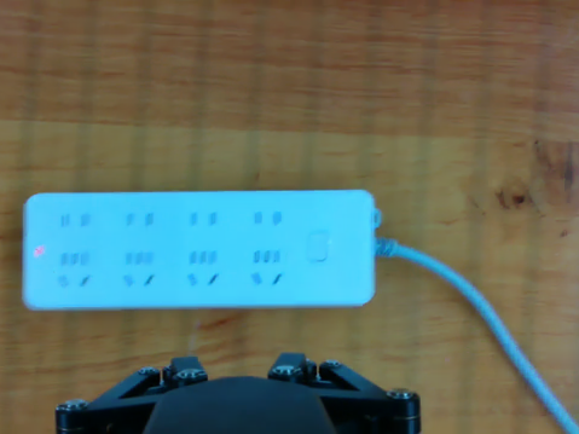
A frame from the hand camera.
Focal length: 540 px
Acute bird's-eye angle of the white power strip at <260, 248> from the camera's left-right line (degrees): 1 deg
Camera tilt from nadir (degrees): 5 deg
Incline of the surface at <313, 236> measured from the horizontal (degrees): 3 deg
